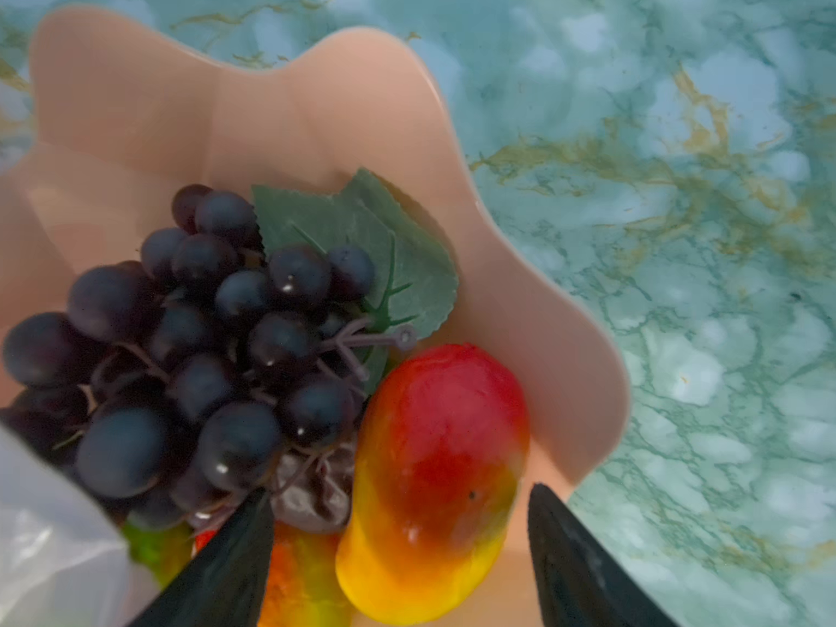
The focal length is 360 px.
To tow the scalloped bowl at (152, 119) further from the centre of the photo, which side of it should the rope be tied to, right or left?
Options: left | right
left
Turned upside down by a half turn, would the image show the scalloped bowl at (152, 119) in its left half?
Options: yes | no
no
